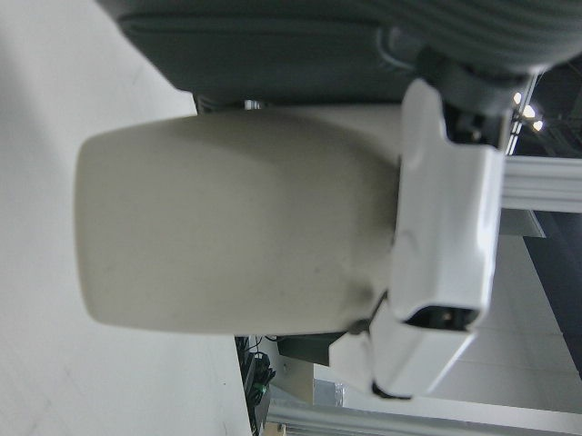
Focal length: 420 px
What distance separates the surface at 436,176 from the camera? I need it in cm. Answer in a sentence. The surface at 436,176 appears at a camera distance of 7.5 cm.
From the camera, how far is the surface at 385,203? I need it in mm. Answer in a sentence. In camera coordinates, the surface at 385,203 has a depth of 98 mm.
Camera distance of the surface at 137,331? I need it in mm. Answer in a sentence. The surface at 137,331 is at a depth of 442 mm.
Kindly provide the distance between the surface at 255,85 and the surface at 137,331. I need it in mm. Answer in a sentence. distance from the surface at 255,85 to the surface at 137,331 is roughly 410 mm
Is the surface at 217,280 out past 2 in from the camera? Yes.
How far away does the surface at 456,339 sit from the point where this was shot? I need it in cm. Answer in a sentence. From where the picture was taken, the surface at 456,339 is about 8.1 cm away.
